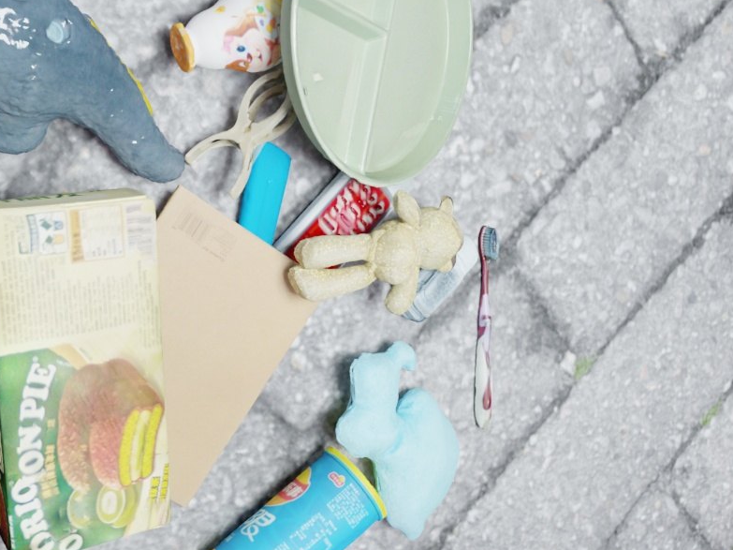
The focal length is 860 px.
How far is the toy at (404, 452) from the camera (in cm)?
73.1
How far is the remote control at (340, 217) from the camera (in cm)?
70.3
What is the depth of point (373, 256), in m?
0.643
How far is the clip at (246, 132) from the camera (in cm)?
64.7
